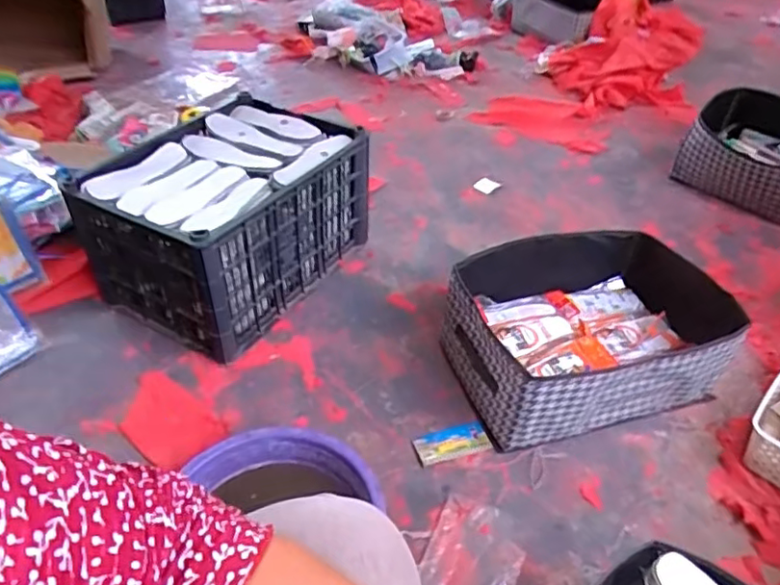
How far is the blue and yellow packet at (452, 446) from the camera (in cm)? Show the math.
Edge pixels: (415, 452), (486, 434)
Physical span ≈ 12.0 cm
Span in pixels = √((486 - 415)² + (452 - 434)²) = 73 px
Focal length ≈ 610 px
Distance from the camera = focal length · physical span / span in pixels = 610 · 12.0 / 73 = 100.3 cm
